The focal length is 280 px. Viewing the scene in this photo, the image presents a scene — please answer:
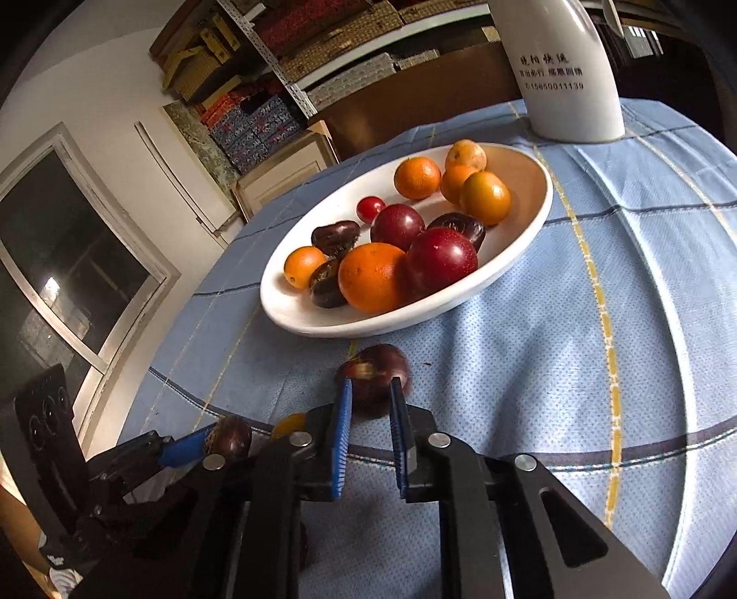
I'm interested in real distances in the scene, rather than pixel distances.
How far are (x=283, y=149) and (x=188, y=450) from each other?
4.283ft

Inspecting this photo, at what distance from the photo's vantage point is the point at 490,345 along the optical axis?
13.9cm

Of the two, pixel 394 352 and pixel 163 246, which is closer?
pixel 394 352

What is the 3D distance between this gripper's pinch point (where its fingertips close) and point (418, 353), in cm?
4.2

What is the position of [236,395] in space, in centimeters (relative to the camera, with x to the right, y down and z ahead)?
(-11.5, 7.0, 21.8)

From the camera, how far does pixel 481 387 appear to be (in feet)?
0.418

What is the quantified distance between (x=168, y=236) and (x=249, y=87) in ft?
3.102

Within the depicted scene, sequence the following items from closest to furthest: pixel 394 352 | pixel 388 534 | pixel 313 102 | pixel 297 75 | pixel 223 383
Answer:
pixel 388 534
pixel 394 352
pixel 223 383
pixel 297 75
pixel 313 102

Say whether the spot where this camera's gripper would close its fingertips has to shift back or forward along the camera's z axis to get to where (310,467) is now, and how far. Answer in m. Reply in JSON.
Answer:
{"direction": "back", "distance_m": 0.060}

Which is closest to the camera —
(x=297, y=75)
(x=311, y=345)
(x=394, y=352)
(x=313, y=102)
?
(x=394, y=352)

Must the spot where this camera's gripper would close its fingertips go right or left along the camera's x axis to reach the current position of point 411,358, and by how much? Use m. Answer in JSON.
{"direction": "right", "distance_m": 0.022}

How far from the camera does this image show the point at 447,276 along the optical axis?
133 millimetres

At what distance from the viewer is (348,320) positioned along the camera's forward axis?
0.615ft

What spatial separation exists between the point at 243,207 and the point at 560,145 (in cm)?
148.4

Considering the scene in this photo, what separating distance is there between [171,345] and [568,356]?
1.658 ft

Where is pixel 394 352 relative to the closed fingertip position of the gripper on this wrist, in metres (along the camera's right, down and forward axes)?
(0.011, -0.017, 0.013)

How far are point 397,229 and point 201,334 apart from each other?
0.312m

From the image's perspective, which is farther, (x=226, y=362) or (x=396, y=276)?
(x=226, y=362)

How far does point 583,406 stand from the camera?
0.305ft

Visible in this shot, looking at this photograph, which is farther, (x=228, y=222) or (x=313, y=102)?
(x=228, y=222)

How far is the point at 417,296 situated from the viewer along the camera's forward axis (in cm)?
15.3

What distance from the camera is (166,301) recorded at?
1.066m

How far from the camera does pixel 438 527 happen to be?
92 millimetres

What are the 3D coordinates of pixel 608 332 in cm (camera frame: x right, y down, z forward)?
(11.9, 0.9, 10.5)

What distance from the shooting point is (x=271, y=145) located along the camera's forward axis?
47.52 inches

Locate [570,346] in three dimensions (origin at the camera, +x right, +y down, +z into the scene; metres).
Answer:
(0.098, 0.016, 0.113)

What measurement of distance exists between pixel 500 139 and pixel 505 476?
39.0 centimetres
